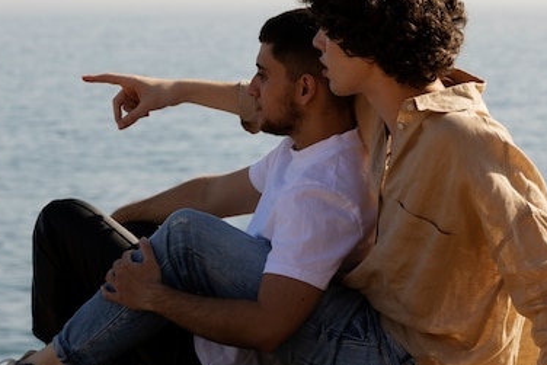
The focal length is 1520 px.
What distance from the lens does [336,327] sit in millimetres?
4768

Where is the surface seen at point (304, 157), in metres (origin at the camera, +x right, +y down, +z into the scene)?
(0.10, -0.08, 4.86)

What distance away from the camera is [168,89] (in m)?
5.62

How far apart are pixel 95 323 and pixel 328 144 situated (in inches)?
37.2

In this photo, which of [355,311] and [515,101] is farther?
[515,101]

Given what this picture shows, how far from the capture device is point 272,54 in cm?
490

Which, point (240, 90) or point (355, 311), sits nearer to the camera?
point (355, 311)

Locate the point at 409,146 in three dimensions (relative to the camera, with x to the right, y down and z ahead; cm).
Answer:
(41, -11, 457)

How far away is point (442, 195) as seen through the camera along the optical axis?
177 inches

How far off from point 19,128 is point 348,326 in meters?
46.8

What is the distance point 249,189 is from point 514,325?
1.28 metres

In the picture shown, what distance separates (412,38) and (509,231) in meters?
0.67

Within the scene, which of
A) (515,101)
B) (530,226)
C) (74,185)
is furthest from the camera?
(515,101)

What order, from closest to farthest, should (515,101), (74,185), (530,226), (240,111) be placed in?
(530,226) < (240,111) < (74,185) < (515,101)

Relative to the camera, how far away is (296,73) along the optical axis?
4.88 meters

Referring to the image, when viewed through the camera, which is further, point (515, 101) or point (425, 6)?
point (515, 101)

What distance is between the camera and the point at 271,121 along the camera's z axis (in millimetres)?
4919

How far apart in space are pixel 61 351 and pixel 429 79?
4.88 ft

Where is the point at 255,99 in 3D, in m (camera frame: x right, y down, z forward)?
(-0.06, -0.28, 5.04)

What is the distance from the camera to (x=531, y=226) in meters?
4.37

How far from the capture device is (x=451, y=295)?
4581mm

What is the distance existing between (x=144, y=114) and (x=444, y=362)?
1.58 meters

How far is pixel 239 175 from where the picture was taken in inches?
221
